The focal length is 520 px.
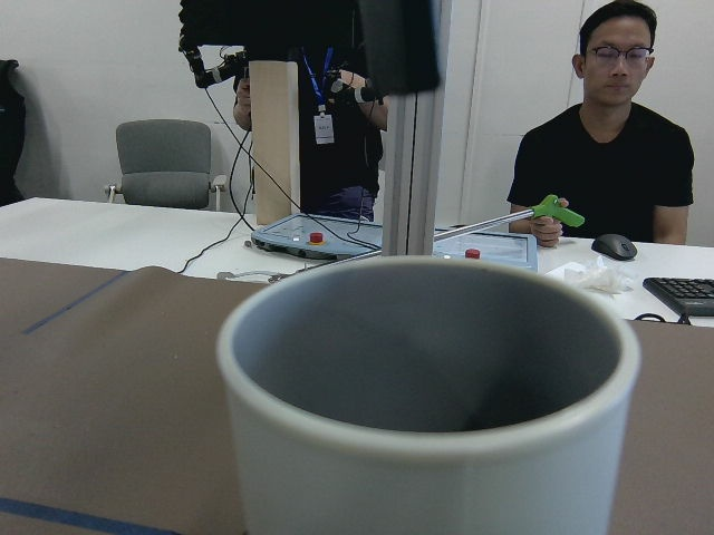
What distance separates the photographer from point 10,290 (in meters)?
0.67

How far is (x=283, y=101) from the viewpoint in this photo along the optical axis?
3.988 ft

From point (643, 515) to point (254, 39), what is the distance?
3.808ft

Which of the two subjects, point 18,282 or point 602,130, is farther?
point 602,130

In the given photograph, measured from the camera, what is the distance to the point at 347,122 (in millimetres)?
1599

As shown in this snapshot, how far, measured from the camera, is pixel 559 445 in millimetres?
104

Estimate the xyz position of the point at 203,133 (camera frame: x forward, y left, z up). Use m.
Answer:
(2.510, 0.753, 0.646)

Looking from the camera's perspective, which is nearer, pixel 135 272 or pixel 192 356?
pixel 192 356

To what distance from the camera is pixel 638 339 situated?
583mm

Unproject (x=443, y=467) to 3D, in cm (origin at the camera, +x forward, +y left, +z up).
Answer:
(9.7, -1.6, -3.8)

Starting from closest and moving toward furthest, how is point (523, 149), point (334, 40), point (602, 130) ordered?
point (334, 40) → point (602, 130) → point (523, 149)

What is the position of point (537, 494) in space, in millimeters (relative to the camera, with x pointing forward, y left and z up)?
(103, -36, -46)

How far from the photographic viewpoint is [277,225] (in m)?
1.21

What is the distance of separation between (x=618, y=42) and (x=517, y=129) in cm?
108.1

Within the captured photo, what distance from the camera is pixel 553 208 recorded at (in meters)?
1.16

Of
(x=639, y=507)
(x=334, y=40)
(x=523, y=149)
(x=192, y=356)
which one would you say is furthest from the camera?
(x=523, y=149)

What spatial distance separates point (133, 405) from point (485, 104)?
87.20 inches

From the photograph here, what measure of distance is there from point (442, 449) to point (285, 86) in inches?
47.53

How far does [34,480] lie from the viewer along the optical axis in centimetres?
36.3

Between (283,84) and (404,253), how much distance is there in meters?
0.74

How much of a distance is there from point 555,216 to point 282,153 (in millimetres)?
658

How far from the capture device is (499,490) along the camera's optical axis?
100mm

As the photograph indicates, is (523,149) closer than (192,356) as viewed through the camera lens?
No
